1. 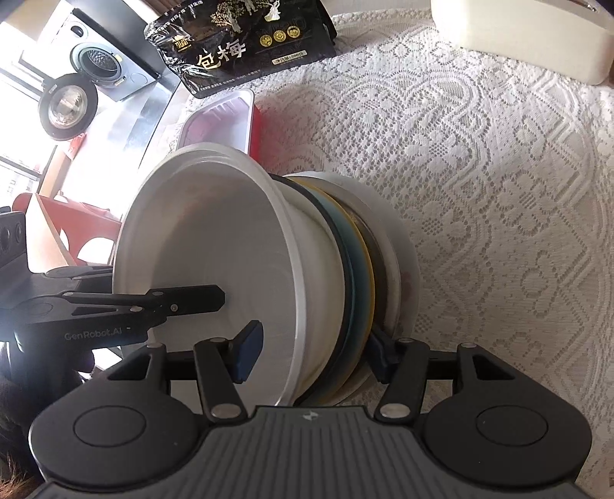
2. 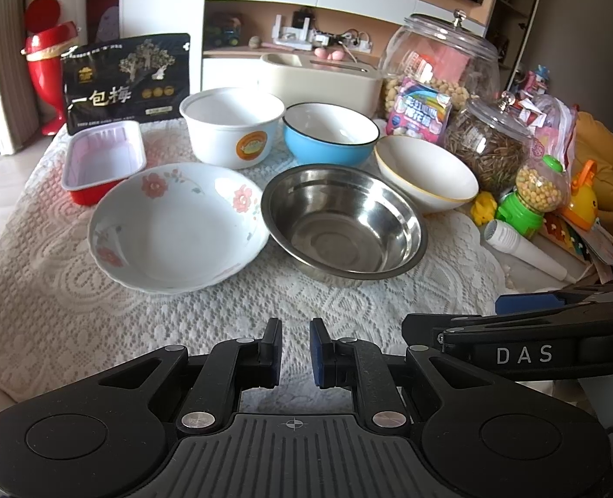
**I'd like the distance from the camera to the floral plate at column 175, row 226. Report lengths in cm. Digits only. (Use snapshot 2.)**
33.9

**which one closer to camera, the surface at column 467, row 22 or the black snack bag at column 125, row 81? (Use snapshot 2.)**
black snack bag at column 125, row 81

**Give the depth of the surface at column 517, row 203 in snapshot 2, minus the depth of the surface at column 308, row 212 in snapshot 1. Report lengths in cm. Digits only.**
30.3

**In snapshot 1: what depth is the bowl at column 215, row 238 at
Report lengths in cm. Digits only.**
15.8

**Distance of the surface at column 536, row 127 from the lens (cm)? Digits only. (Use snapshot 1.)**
19.8

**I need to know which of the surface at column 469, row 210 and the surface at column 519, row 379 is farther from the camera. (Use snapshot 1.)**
surface at column 469, row 210

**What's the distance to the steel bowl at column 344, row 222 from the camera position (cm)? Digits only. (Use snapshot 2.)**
39.5

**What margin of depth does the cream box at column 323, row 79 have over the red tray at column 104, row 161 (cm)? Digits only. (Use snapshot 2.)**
13.6

